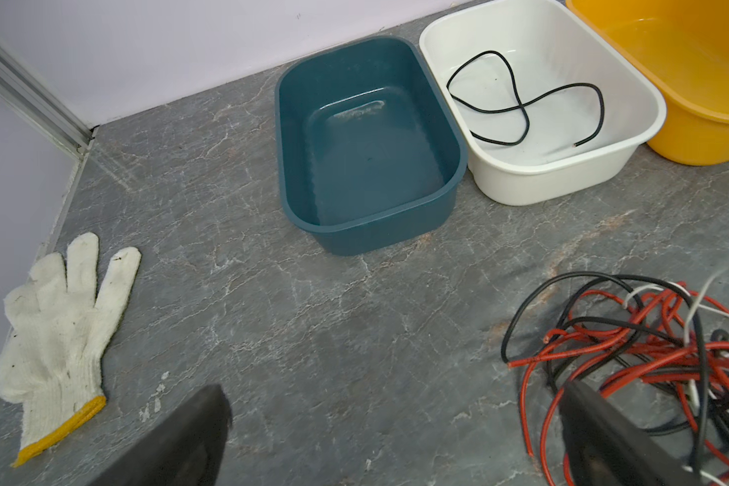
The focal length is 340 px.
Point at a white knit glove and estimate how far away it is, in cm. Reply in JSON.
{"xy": [63, 323], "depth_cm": 33.0}
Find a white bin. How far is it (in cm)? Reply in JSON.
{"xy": [551, 47], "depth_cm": 39.3}
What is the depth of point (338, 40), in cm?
56.5
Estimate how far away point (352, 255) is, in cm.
32.2
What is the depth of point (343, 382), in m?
0.264
